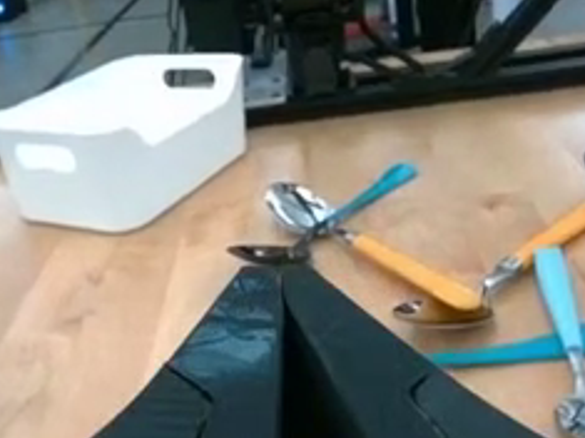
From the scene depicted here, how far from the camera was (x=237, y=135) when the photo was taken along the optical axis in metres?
0.678

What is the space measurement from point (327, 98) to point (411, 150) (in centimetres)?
13.3

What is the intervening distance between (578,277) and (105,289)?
27.7cm

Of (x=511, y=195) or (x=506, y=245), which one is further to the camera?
(x=511, y=195)

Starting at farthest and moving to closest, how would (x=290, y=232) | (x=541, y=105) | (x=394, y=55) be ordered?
(x=394, y=55) > (x=541, y=105) > (x=290, y=232)

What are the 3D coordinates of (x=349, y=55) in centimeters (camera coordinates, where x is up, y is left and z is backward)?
(16.0, -5.5, -79.5)

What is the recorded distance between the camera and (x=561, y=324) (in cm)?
40.8

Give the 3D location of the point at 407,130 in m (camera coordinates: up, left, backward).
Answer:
(0.076, -0.095, -0.698)

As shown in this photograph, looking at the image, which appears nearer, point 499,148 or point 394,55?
point 499,148

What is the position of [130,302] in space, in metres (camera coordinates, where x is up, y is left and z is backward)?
(-0.050, 0.099, -0.487)

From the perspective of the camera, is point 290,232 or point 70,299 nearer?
point 70,299

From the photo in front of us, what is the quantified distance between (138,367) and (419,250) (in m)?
0.186

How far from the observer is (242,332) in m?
0.084

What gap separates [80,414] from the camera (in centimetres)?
39.6

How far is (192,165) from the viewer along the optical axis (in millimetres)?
625

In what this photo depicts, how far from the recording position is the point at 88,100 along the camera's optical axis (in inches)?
26.89

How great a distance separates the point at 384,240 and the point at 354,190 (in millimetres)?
82

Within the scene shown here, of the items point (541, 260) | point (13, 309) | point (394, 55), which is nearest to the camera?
point (541, 260)

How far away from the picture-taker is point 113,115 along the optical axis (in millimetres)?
709

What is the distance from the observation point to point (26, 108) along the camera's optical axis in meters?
0.629

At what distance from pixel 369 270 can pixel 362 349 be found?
41.4cm

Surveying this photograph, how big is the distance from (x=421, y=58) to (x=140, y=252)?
1.528ft

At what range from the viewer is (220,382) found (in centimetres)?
7.2
